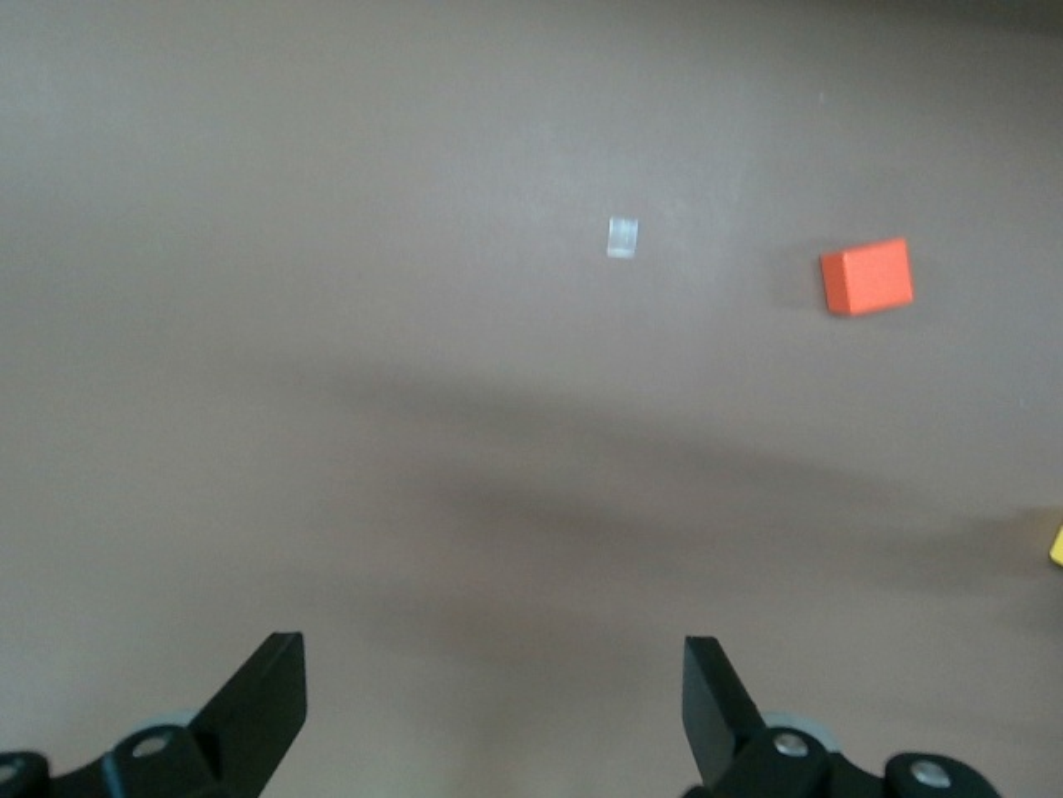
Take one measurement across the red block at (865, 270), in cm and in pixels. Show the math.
Actual size ≈ 5.0 cm
Edges: (861, 247), (874, 309)
Size in pixels = √((874 − 861)² + (309 − 247)²) = 63 px
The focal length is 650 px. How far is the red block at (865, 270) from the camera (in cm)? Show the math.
Depth = focal length × actual size / size in pixels = 650 × 5.0 / 63 = 51.6 cm
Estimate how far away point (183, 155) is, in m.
0.561
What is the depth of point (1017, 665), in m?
0.606
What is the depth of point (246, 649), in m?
0.659
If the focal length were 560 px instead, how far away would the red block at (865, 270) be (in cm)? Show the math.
Depth = focal length × actual size / size in pixels = 560 × 5.0 / 63 = 44.4 cm
